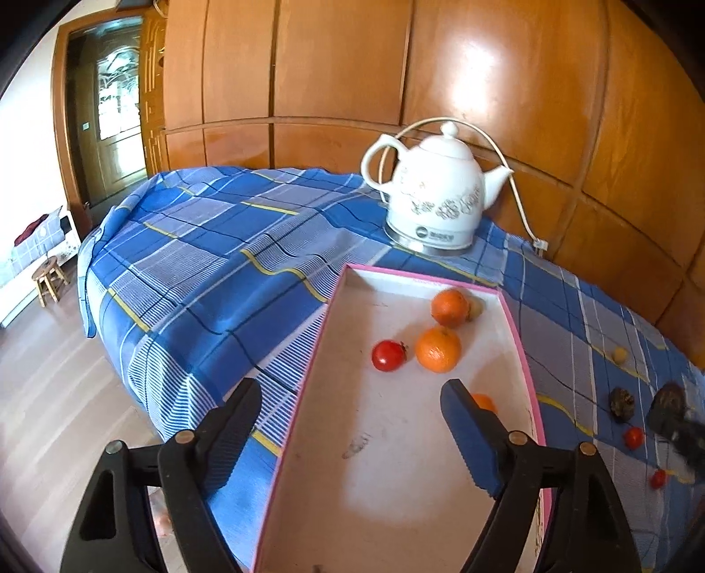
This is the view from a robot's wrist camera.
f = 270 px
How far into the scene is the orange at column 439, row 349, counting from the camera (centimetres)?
Somewhere near 21cm.

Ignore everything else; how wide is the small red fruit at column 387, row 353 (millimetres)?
I'd say 29mm.

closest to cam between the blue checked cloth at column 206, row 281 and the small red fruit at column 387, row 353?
The small red fruit.

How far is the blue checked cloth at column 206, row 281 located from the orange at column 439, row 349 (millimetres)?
About 256mm.

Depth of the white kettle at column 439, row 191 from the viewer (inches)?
It's roughly 13in from the lens.

